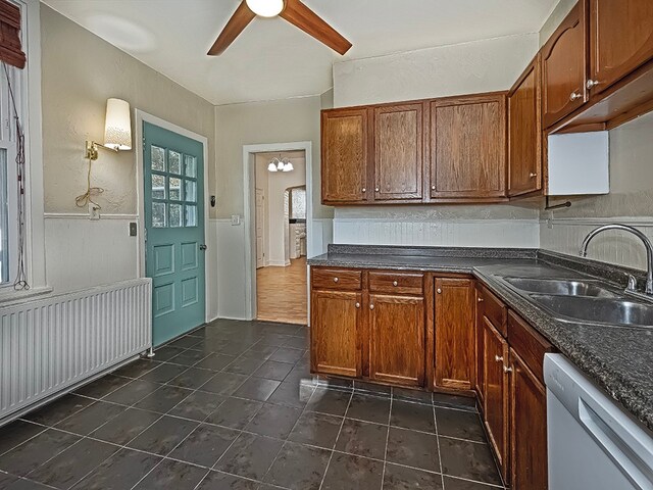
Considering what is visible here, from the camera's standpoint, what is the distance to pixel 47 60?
2297 mm

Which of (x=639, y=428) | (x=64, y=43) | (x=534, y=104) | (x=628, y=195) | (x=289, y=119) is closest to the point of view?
(x=639, y=428)

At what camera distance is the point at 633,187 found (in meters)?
1.56

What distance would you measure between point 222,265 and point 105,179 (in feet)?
5.85

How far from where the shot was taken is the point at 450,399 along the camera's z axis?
2.31m

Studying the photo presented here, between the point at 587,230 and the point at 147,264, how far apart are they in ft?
11.0

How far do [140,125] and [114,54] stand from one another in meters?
0.55

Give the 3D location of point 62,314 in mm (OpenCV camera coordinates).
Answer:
(-1740, 461, 2287)

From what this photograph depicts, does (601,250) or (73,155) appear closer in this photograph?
(601,250)

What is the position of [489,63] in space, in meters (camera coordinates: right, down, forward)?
(1.28, -1.43, 2.74)

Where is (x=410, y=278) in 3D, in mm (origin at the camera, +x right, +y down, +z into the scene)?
(554, 218, 2281)

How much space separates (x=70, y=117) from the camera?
245 cm

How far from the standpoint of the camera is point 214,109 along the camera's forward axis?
4.24m

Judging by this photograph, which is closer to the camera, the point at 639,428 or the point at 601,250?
the point at 639,428

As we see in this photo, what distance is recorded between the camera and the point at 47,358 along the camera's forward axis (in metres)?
2.19

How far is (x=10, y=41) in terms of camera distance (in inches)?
81.4

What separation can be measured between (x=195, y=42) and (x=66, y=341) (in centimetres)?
240

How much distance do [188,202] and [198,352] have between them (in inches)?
62.7

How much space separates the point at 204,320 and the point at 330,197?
7.44 feet

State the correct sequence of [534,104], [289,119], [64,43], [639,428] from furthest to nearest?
[289,119] → [64,43] → [534,104] → [639,428]

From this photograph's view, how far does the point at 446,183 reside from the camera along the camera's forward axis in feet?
8.59

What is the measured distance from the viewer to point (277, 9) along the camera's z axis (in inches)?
71.4
